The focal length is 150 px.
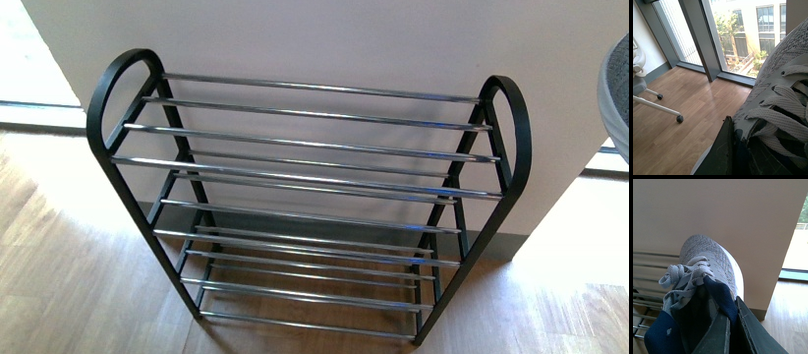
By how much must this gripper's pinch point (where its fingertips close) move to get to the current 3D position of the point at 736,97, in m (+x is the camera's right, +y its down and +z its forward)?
(0.129, 0.062, 1.134)

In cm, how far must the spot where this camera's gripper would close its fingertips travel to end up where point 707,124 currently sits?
100.5

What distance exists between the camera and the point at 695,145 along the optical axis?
0.943 meters

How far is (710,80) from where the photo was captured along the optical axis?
5.119 feet

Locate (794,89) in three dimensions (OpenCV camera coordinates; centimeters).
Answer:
(4.6, 0.1, 8.9)

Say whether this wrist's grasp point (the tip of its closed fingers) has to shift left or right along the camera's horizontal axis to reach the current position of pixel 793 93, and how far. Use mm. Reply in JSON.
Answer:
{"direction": "right", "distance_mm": 32}

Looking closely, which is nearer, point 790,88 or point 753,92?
point 790,88

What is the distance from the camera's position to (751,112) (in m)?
0.075

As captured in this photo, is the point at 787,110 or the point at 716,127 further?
the point at 716,127

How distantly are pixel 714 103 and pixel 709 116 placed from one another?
0.156 meters

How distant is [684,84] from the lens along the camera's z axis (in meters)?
1.656

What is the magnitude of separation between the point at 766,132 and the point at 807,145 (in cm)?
1.9

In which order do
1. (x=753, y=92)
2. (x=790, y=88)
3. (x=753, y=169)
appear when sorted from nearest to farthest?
(x=753, y=169), (x=790, y=88), (x=753, y=92)

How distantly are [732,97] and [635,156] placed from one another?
0.846 m

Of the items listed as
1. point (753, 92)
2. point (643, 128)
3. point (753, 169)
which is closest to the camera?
point (753, 169)

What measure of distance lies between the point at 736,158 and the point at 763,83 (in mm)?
55

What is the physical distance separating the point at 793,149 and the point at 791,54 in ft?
0.250

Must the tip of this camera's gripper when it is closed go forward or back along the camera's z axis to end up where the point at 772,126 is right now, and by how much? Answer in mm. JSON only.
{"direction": "back", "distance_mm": 29}

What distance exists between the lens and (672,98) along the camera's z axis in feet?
4.831

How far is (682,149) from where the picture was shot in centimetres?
94.5

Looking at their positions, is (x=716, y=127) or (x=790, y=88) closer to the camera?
(x=790, y=88)

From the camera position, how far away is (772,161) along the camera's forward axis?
0.199 feet

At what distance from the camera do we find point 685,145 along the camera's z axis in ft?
3.167

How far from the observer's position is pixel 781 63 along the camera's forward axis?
0.387ft

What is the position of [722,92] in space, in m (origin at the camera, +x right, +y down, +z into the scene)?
(0.018, 0.049, 1.337)

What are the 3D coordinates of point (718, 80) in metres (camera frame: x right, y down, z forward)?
(-0.017, -0.074, 1.524)

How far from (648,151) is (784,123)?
1170 mm
